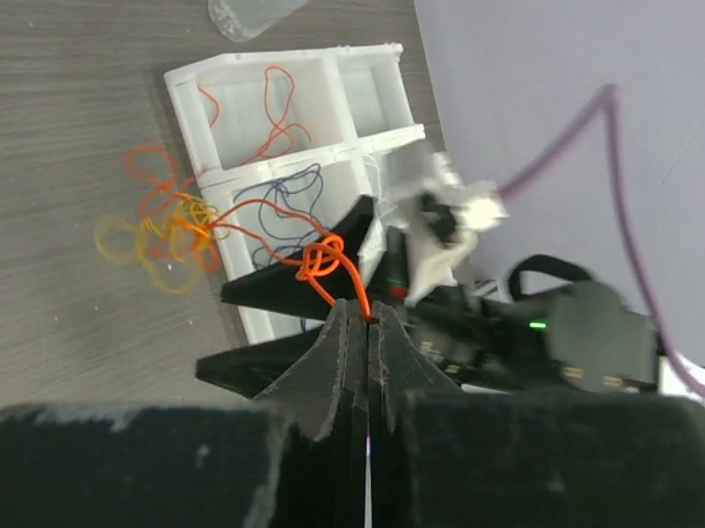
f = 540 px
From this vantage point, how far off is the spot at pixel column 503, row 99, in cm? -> around 84.8 cm
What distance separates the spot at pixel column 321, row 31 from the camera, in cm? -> around 71.9 cm
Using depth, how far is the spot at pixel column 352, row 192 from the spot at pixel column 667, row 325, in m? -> around 0.513 m
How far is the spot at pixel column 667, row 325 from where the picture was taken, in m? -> around 0.765 m
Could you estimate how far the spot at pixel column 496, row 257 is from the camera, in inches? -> around 37.1 in
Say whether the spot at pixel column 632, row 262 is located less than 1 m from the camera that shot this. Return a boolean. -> true
